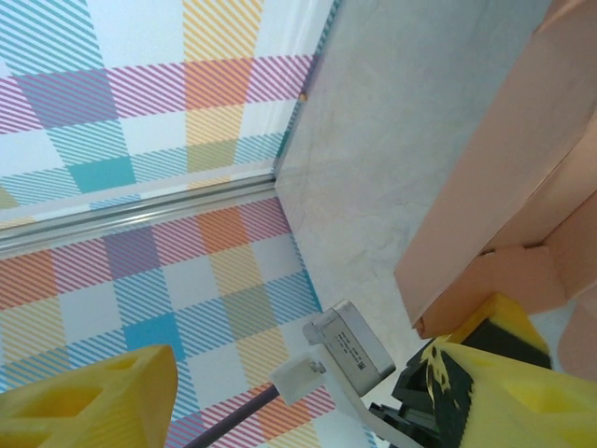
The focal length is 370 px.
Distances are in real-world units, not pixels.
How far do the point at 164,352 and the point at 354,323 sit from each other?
0.114 meters

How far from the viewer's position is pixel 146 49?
0.402 meters

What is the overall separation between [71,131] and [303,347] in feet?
1.708

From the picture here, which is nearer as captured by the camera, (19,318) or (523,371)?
(523,371)

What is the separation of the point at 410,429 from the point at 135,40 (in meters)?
0.430

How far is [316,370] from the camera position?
0.193 m

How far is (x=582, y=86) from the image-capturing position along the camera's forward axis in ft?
0.322

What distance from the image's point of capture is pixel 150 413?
7.9 centimetres

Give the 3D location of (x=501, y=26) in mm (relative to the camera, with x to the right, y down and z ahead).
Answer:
(138, -134, 249)

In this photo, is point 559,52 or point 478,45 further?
point 478,45

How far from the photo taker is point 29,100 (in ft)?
1.337

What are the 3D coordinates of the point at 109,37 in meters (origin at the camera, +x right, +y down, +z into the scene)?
(-0.195, -0.192, 0.374)

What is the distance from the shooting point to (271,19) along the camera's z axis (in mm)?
423

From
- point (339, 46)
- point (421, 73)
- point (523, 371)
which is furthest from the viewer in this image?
point (339, 46)

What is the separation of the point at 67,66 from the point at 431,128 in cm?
38.0

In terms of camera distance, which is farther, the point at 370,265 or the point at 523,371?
the point at 370,265

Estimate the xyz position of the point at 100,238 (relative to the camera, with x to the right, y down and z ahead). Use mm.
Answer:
(-370, 27, 678)

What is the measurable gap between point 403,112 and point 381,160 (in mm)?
63

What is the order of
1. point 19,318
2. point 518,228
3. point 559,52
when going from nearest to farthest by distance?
point 559,52 → point 518,228 → point 19,318

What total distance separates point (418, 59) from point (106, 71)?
1.098 feet

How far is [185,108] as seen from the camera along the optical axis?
51.1 cm

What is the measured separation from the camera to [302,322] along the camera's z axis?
714 mm

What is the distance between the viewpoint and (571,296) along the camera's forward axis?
220mm
